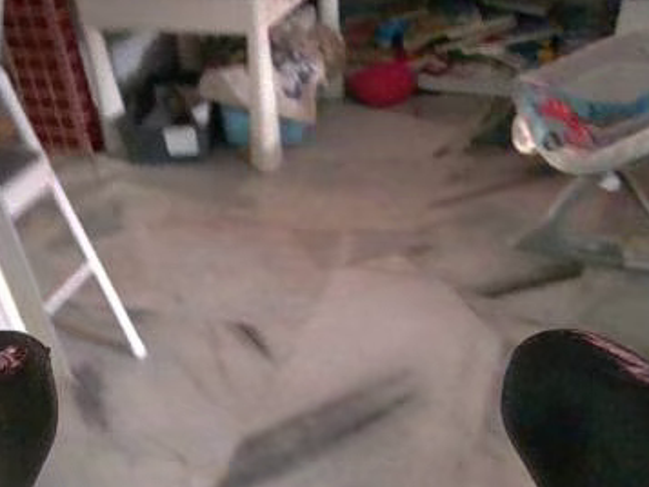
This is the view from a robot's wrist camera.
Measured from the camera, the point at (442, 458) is 99.6 centimeters away.
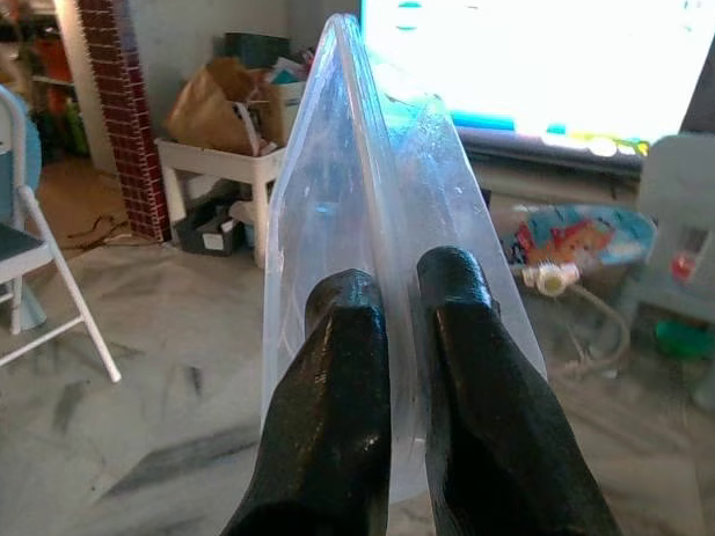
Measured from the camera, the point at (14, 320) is 124.5 centimeters away.
